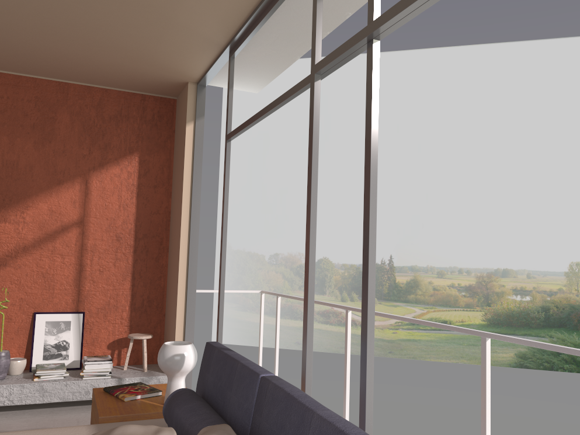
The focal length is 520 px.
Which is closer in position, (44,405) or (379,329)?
(44,405)

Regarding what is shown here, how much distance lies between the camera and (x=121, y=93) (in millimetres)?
5494

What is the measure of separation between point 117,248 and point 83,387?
1.42m

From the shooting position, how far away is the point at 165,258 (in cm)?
557

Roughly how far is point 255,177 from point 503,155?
10310 mm

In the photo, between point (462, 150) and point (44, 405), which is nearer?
point (44, 405)

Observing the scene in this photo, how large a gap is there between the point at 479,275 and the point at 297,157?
29.3ft

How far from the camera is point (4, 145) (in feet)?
16.5

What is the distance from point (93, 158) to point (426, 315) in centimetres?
1753

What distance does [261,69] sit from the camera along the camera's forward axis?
480cm

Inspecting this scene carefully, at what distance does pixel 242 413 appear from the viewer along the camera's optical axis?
2.07 meters

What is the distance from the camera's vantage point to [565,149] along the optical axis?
19.7m

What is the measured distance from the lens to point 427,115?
836 inches

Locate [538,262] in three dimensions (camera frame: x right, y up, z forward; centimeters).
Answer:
(939, -170, 1962)

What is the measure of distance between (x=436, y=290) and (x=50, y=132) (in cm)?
1779

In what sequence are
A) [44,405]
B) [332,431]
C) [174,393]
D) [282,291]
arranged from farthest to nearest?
[282,291], [44,405], [174,393], [332,431]

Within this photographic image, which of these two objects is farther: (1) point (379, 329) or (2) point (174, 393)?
(1) point (379, 329)

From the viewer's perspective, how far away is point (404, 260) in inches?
826

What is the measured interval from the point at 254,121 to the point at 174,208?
82.5 inches

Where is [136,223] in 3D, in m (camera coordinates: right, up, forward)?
(-1.62, -0.06, 5.47)

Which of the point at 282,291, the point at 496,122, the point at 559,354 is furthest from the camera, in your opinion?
the point at 282,291

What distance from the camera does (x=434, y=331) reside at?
20.4m

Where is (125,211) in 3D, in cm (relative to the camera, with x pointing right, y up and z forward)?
(-173, 6, 543)
